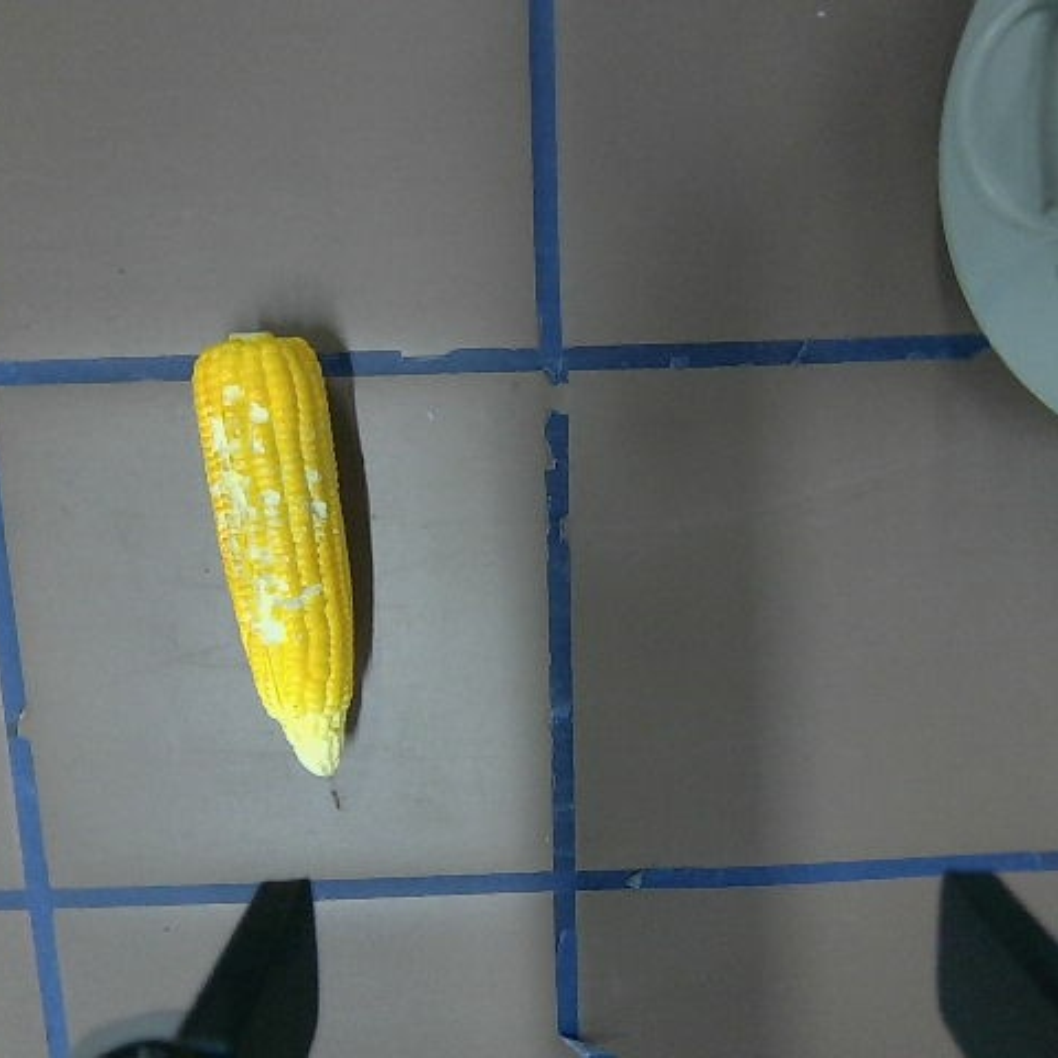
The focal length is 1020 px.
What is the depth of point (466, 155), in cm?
40.8
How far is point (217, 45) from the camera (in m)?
0.398
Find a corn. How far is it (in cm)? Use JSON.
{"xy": [261, 402], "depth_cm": 37.8}
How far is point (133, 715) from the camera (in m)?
0.453
